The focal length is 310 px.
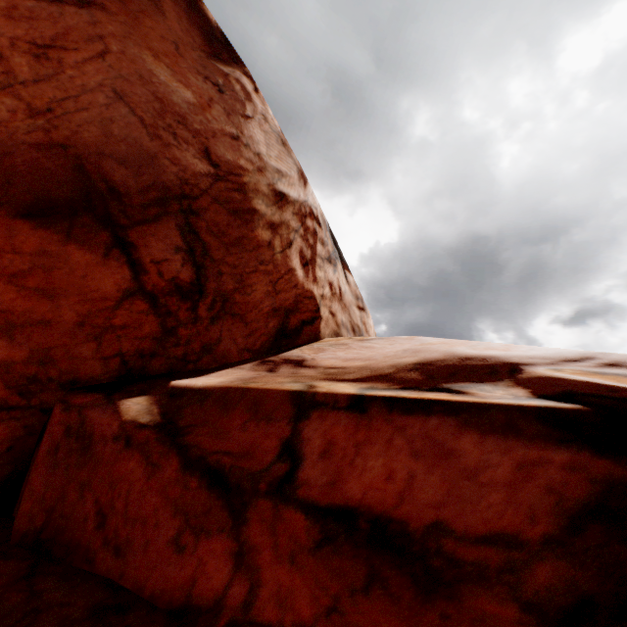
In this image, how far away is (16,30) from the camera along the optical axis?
5.25 metres

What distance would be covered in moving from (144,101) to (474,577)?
767 cm

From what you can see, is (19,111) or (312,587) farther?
(19,111)

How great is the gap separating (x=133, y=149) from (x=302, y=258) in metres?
3.87

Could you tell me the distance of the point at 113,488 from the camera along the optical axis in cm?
357

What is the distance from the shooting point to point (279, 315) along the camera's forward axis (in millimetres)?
6977

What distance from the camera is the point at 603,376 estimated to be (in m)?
3.25

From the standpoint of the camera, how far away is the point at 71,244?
4715 millimetres

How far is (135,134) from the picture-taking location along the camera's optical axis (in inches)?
207

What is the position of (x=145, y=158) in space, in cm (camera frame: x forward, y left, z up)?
(521, 279, 258)

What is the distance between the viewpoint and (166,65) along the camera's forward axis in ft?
20.4

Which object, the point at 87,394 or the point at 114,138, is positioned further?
the point at 114,138

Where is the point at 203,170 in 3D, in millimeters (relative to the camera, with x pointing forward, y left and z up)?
(5688, 2000, 2586)

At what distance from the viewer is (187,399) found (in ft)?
15.3

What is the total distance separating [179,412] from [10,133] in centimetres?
484

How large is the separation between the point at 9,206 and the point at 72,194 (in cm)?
80

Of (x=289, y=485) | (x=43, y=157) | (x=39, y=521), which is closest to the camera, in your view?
(x=289, y=485)

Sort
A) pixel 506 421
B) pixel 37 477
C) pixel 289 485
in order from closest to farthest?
pixel 506 421
pixel 289 485
pixel 37 477

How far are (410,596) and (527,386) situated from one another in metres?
2.20

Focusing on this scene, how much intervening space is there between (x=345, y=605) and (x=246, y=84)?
9.30m

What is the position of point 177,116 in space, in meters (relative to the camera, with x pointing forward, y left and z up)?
(5.81, 2.52, 3.66)

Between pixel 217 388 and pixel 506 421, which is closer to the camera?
pixel 506 421

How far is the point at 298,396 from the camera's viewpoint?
388cm
